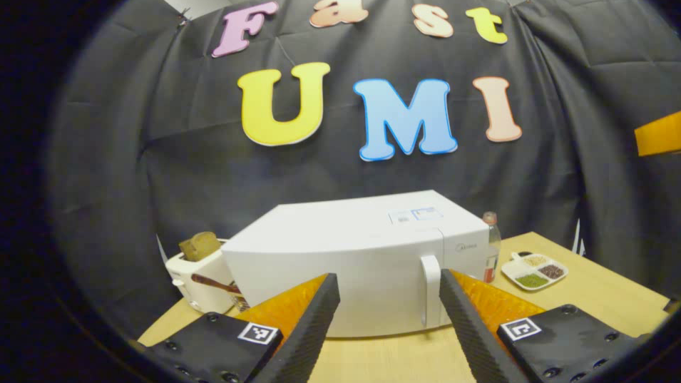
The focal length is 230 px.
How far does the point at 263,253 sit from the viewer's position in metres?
0.332

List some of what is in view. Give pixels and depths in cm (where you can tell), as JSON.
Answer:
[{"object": "white microwave", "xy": [357, 255], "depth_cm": 31.6}, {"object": "orange shelf", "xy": [675, 130]}, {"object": "white toaster", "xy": [207, 297]}, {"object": "wooden table", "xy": [386, 369]}, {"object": "vertical white handle", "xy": [432, 291]}]

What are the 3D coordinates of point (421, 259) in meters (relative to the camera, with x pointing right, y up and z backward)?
(0.113, -0.116, -0.307)

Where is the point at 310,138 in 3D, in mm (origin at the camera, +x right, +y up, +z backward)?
(-108, 204, -768)

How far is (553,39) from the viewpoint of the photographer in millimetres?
499

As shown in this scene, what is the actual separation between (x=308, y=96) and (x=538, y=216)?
110.0cm

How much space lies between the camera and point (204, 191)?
77.7cm

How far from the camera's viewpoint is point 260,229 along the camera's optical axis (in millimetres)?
445

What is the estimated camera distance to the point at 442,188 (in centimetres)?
77.1

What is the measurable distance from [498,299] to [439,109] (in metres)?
0.820

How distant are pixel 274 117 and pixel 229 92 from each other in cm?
24.3

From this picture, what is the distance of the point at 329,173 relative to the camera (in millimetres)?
788

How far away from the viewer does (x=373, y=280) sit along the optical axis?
0.324m

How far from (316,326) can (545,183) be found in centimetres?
106.4

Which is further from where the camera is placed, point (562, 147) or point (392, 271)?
point (562, 147)

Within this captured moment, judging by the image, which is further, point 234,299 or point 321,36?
point 321,36

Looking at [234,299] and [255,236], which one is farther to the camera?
[234,299]

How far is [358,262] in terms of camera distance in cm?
31.9
